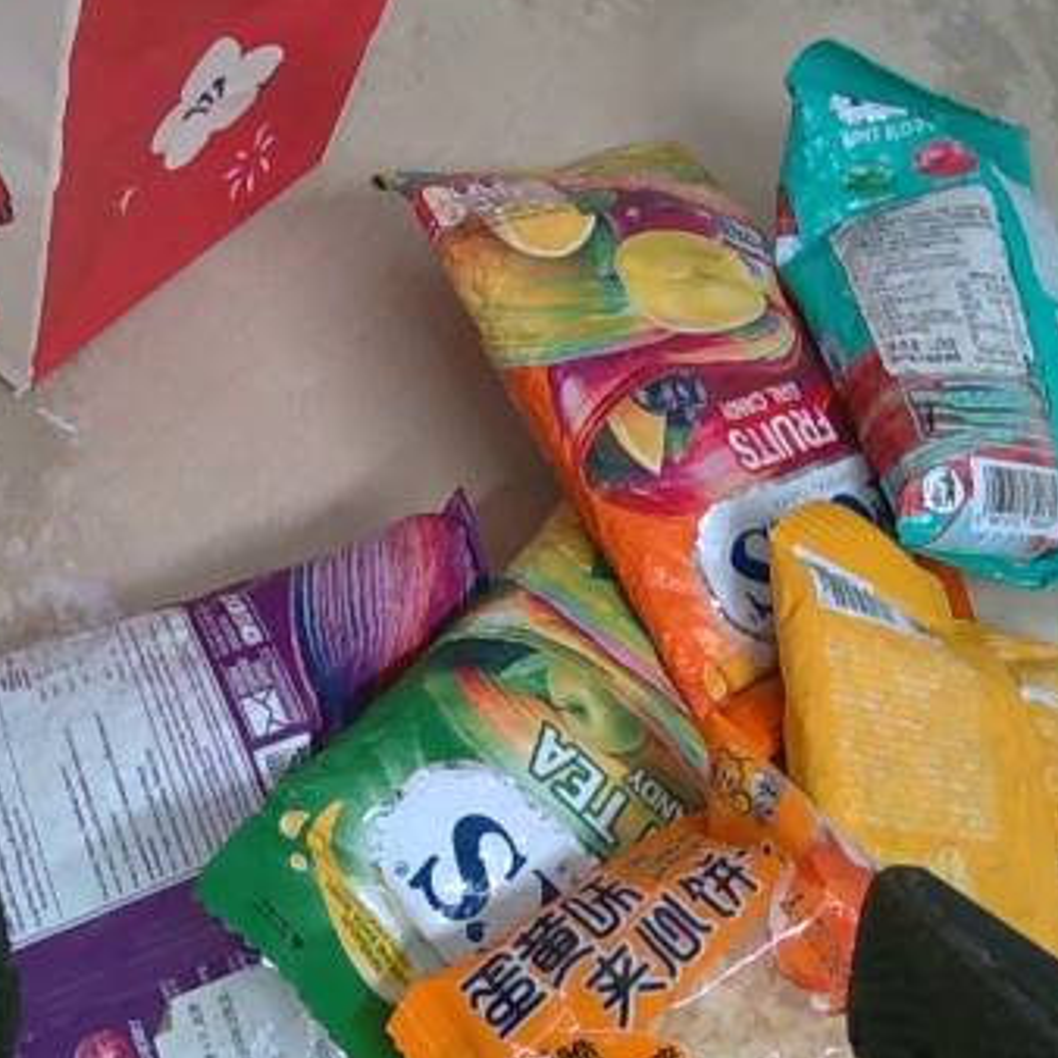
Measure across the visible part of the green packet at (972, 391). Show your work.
True size ≈ 15.9 cm
Endpoints: (846, 49), (1043, 584)
Size in pixels = sqrt((1043 - 846)^2 + (584 - 49)^2) = 570 px
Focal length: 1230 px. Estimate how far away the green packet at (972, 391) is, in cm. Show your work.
Depth = focal length * true size / size in pixels = 1230 * 15.9 / 570 = 34.3 cm
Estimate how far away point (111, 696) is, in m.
0.23
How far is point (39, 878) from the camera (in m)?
0.21
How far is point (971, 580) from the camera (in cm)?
35.0
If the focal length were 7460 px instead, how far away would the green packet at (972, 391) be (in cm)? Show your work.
Depth = focal length * true size / size in pixels = 7460 * 15.9 / 570 = 208.1 cm
